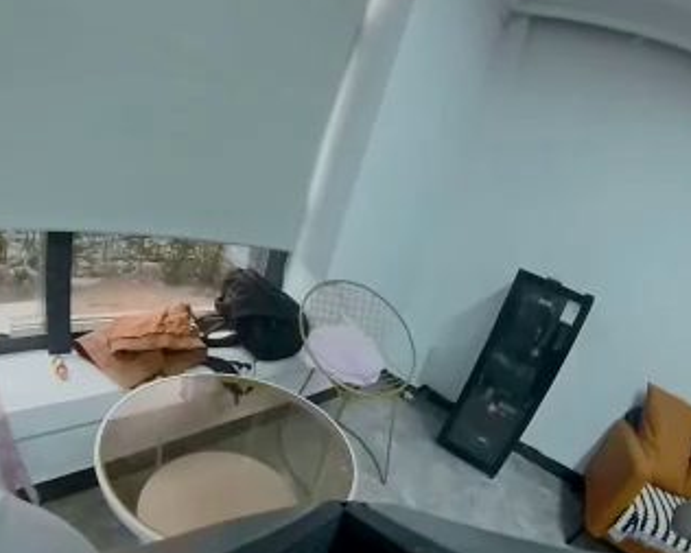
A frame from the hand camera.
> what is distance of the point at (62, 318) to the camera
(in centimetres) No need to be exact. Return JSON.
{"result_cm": 79}
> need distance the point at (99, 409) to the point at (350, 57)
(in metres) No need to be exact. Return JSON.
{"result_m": 1.59}
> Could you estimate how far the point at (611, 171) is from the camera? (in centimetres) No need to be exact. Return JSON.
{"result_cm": 158}
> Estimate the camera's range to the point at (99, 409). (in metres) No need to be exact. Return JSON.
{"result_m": 0.73}
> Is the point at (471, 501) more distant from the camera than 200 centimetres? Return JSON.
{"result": false}
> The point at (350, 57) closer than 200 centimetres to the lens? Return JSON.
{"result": true}
